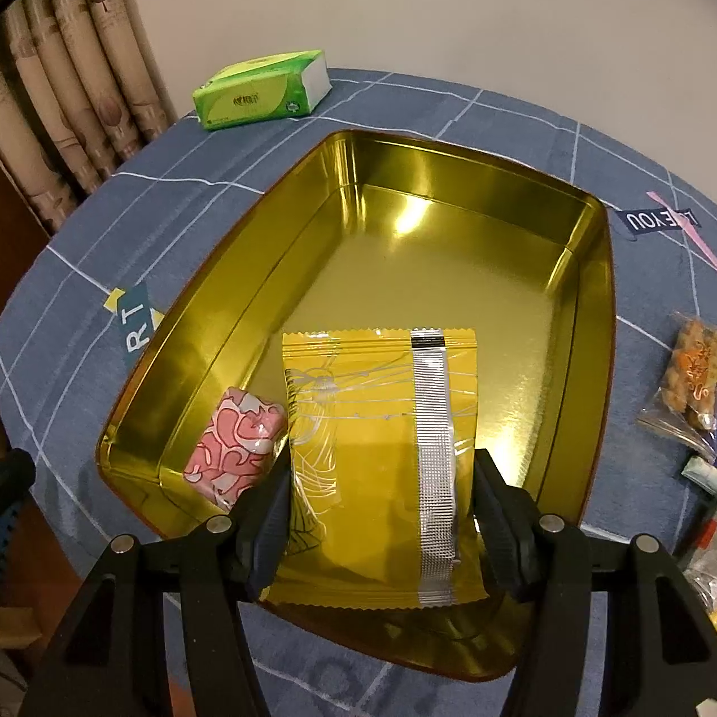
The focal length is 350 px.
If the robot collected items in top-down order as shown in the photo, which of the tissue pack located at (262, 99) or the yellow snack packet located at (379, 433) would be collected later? the yellow snack packet
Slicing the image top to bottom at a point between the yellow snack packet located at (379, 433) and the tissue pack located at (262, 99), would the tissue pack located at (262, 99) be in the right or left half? left
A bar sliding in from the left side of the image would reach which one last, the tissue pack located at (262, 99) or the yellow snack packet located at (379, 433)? the yellow snack packet
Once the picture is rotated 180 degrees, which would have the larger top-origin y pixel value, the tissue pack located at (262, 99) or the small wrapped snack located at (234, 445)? the tissue pack
